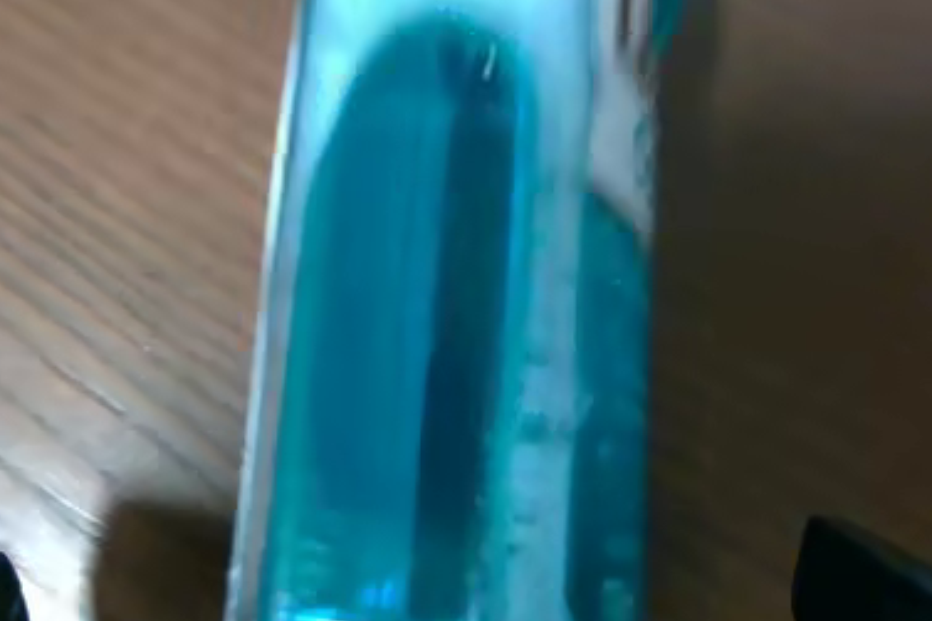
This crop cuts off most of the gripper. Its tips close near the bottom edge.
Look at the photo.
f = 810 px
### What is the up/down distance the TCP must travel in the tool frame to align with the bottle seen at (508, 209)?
5.1 centimeters up

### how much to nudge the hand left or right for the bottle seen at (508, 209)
1.0 centimeters to the right

